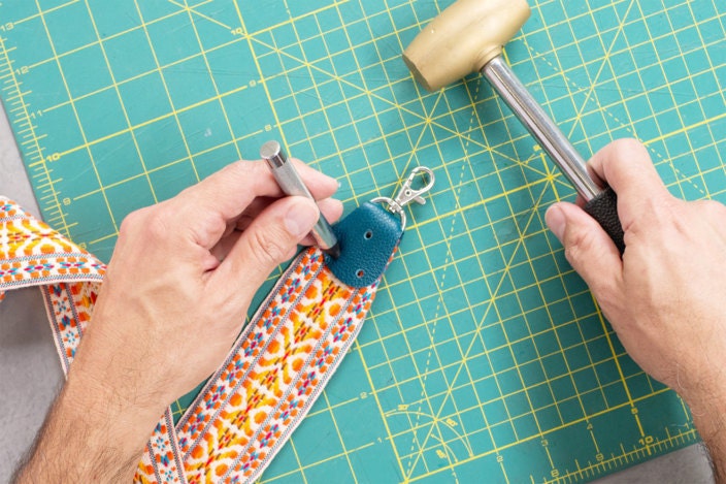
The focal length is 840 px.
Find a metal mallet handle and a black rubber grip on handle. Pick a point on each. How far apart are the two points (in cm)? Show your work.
Metal mallet handle: pixel (556, 147), depth: about 42.9 cm
Black rubber grip on handle: pixel (607, 216), depth: about 42.0 cm
Gap across the image: about 4.3 cm
Depth gap = 42.9 - 42.0 = 0.9 cm
Distance = sqrt(gap across the image^2 + depth gap^2) = sqrt(4.3^2 + 0.9^2) = 4.4 cm
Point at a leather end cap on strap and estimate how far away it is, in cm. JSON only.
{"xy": [365, 245], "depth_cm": 45.2}
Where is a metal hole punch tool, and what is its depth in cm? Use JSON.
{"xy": [299, 190], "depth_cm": 40.4}
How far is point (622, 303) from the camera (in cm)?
41.0
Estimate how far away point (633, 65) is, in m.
0.47
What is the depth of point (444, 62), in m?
0.44
